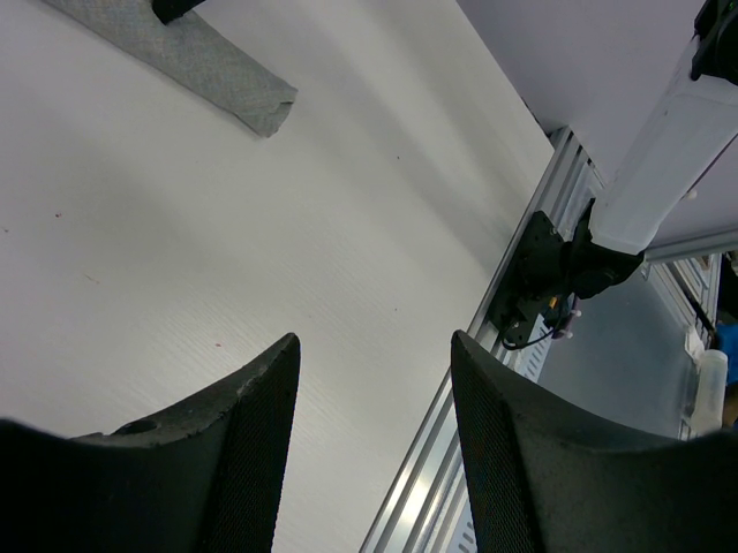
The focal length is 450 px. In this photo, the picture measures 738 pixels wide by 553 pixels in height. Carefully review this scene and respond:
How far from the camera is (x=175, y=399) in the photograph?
319mm

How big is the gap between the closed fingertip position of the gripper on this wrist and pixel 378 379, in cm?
28.9

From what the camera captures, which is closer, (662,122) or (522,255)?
(662,122)

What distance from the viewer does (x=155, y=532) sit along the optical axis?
2.31 inches

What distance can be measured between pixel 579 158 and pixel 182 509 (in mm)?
808

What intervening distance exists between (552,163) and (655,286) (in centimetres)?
34.7

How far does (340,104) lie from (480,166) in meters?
0.214

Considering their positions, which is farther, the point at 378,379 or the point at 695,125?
the point at 378,379

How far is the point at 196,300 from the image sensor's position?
340 mm

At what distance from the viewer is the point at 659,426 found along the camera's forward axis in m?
0.752

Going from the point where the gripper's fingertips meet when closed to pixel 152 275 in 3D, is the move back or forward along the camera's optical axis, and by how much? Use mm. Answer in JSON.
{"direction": "forward", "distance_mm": 175}

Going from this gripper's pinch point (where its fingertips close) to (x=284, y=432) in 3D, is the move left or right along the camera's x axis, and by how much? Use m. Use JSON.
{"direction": "left", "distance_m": 0.023}

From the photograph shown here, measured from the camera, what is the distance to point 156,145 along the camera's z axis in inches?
13.42

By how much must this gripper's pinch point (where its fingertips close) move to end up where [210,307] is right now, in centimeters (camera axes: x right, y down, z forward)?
(-12.4, 0.3, 19.6)

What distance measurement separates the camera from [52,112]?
0.303 meters

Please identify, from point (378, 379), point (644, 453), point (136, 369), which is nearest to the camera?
point (644, 453)

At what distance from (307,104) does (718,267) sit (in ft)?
3.588

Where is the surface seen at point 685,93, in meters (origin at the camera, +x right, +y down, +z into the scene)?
(0.226, -0.135, 0.325)

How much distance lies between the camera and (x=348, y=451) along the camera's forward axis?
39.5 cm

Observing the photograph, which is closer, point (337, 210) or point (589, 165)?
point (337, 210)

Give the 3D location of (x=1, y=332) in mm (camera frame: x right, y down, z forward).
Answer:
(-224, 32, 268)

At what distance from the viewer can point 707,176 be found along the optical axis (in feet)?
2.302

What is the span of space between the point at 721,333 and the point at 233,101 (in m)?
1.121

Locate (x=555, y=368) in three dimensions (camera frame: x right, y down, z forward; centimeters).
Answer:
(24.0, 11.9, 60.0)

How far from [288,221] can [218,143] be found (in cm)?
8.6

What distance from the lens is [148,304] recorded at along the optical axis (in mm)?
319

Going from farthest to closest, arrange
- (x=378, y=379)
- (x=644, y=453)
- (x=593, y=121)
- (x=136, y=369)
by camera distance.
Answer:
(x=593, y=121) → (x=378, y=379) → (x=136, y=369) → (x=644, y=453)
